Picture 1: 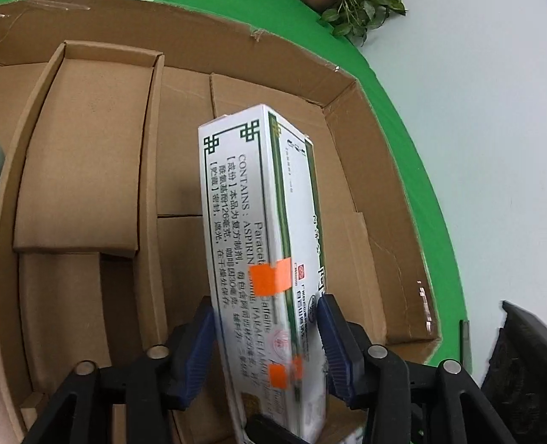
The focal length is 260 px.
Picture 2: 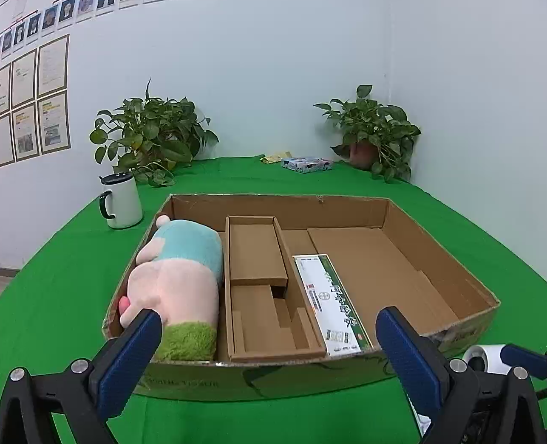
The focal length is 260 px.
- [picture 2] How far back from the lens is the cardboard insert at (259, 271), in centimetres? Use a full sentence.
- From where the picture was taken, the cardboard insert at (259, 271) is about 37.6 cm away.
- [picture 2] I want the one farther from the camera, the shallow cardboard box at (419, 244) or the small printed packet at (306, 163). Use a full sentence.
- Between the shallow cardboard box at (419, 244) and the small printed packet at (306, 163), the one lying at greater depth is the small printed packet.
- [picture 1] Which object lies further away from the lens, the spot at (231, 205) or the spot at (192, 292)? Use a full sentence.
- Of the spot at (231, 205) and the spot at (192, 292), the more distant from the viewpoint is the spot at (192, 292).
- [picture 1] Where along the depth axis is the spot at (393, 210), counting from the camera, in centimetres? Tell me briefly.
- The camera depth at the spot at (393, 210) is 28.6 cm.
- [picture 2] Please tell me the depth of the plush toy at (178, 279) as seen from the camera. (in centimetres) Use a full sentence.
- From the lens, the plush toy at (178, 279) is about 27.5 cm away.
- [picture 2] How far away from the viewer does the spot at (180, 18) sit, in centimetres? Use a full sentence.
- The camera sees the spot at (180, 18) at a depth of 96.2 cm.
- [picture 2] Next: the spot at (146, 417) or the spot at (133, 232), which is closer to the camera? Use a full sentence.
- Of the spot at (146, 417) and the spot at (133, 232), the lower depth value goes to the spot at (146, 417).
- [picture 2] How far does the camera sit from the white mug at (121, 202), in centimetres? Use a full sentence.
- Measured from the camera, the white mug at (121, 202) is 57.2 cm away.
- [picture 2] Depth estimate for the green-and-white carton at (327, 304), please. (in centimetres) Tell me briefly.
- The depth of the green-and-white carton at (327, 304) is 33.1 cm.
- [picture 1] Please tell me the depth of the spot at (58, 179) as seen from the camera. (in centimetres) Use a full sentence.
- Along the camera's viewing axis, the spot at (58, 179) is 12.5 cm out.
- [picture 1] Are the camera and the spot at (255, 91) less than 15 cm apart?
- No.
